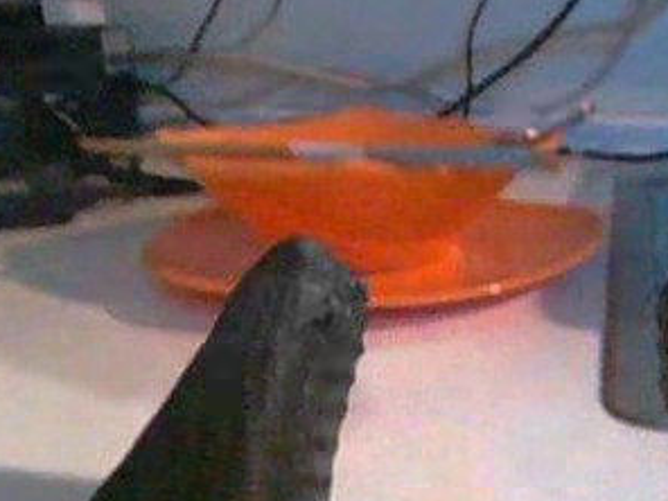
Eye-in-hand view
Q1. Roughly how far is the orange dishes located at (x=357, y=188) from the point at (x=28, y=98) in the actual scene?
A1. Around 444 millimeters.

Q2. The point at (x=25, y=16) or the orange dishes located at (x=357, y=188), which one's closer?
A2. The orange dishes located at (x=357, y=188), by the look of it.

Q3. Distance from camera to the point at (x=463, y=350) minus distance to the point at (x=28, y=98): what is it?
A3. Something like -389 millimeters.

